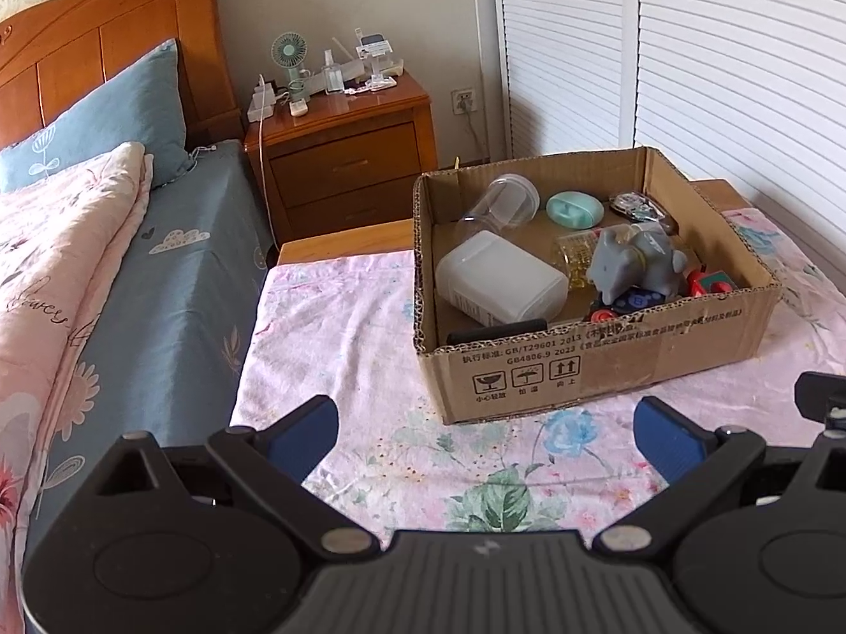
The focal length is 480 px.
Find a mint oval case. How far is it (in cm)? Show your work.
Location: (575, 209)
Endpoints: (546, 210), (604, 210)
Size in the image = 604 − 546 = 58 px
True size ≈ 5.8 cm
Depth = focal length × true size / size in the image = 480 × 5.8 / 58 = 48.0 cm
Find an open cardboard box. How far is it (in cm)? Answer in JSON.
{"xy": [594, 378], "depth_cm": 30.5}
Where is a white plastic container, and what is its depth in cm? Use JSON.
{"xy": [500, 276], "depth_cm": 34.6}
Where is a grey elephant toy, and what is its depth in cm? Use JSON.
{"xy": [631, 266], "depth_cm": 30.7}
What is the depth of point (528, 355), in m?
0.281
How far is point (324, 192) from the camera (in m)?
1.157
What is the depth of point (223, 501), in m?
0.080
